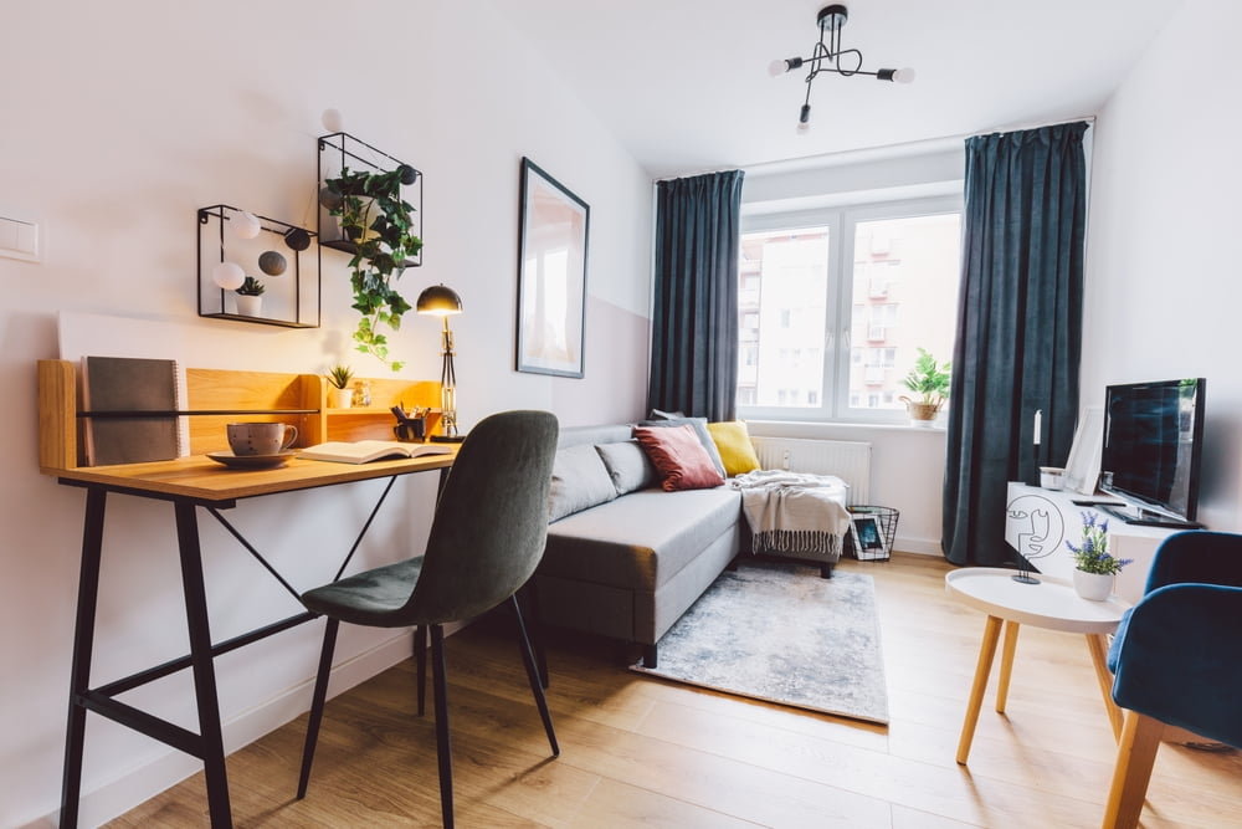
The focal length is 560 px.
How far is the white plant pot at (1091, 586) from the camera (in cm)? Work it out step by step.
Edge pixels: (1073, 584), (1114, 584)
Real size ≈ 11.0 cm
Apparent size = 1114 - 1073 = 41 px
Depth = focal length · real size / apparent size = 560 · 11.0 / 41 = 150.2 cm
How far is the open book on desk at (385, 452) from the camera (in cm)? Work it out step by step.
Edge pixels: (297, 455), (453, 448)
Real size ≈ 38.8 cm
Apparent size = √((453 - 297)² + (455 - 448)²) = 156 px
Depth = focal length · real size / apparent size = 560 · 38.8 / 156 = 139.3 cm
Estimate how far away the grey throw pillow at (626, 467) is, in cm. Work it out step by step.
Edge pixels: (617, 441), (639, 490)
Real size ≈ 28.2 cm
Apparent size = √((639 - 617)² + (490 - 441)²) = 54 px
Depth = focal length · real size / apparent size = 560 · 28.2 / 54 = 292.4 cm
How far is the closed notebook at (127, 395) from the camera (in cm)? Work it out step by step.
Edge pixels: (129, 357), (129, 464)
Real size ≈ 22.5 cm
Apparent size = 464 - 357 = 107 px
Depth = focal length · real size / apparent size = 560 · 22.5 / 107 = 117.8 cm
